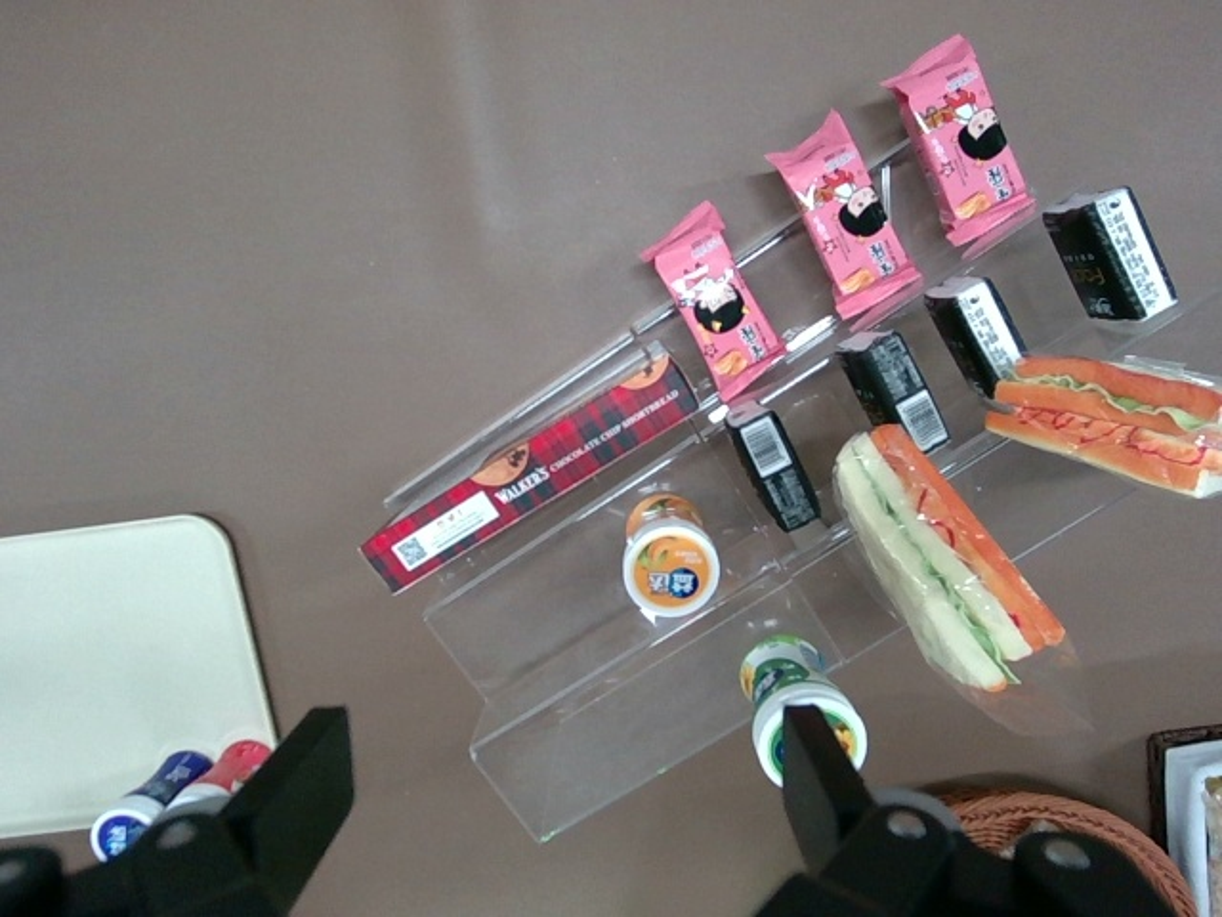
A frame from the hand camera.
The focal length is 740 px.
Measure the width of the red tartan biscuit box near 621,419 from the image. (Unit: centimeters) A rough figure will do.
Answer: About 4 cm across.
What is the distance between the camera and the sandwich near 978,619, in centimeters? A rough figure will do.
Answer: Depth: 35 cm.
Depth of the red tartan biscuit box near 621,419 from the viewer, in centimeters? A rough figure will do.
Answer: The red tartan biscuit box near 621,419 sits about 46 cm away.
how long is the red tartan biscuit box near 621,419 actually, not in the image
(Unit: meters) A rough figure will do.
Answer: Best guess, 0.24 m.
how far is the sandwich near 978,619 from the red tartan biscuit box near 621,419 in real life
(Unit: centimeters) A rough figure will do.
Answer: Roughly 23 cm.
